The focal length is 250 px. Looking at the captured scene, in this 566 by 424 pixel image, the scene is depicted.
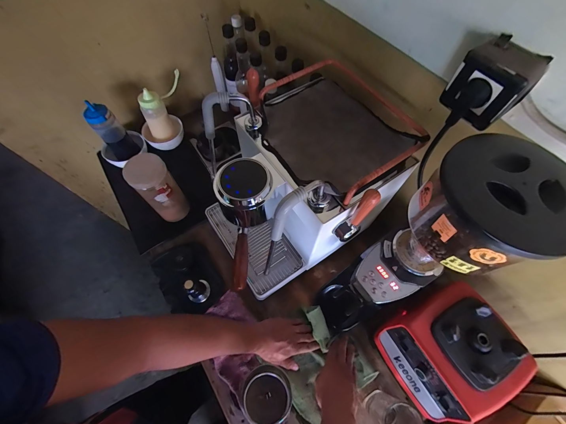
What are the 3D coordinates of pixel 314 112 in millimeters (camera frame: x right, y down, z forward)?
(62, -197, 500)

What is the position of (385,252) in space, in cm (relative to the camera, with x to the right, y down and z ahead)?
(19.1, 7.4, 46.6)

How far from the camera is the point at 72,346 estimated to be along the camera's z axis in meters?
0.284

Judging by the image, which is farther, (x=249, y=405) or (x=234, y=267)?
(x=234, y=267)

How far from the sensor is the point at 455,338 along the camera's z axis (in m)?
0.440

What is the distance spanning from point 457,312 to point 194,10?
3.066ft

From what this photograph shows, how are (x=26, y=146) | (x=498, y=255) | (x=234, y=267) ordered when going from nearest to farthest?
(x=498, y=255) → (x=234, y=267) → (x=26, y=146)

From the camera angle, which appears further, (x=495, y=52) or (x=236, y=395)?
(x=236, y=395)

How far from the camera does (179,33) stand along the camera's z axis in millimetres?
664

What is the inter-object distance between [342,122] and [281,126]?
0.391 feet

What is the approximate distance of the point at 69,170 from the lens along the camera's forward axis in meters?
0.820

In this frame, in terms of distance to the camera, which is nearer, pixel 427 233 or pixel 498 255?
pixel 498 255

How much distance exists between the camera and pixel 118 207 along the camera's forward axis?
3.479 feet

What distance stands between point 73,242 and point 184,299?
1.093m

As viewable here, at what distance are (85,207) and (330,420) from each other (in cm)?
183.9

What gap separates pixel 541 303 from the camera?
1.553 ft

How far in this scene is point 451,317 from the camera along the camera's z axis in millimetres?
475

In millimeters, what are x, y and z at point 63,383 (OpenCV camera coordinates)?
(-229, 179, 262)

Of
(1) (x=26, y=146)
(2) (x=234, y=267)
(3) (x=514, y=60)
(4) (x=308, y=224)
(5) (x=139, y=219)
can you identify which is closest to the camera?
(3) (x=514, y=60)

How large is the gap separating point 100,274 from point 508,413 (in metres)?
1.666

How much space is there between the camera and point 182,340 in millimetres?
398

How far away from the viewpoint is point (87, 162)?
2.741 ft

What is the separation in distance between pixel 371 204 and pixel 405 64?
29.1 centimetres
